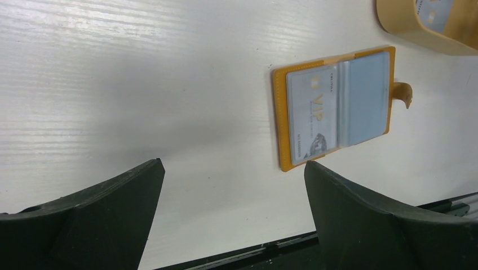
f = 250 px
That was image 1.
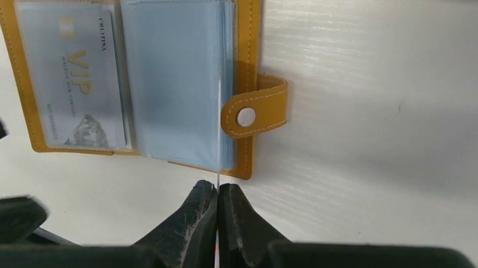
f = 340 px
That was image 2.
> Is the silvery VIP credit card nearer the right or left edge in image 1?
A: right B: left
A: right
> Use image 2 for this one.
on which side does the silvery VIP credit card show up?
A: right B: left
B: left
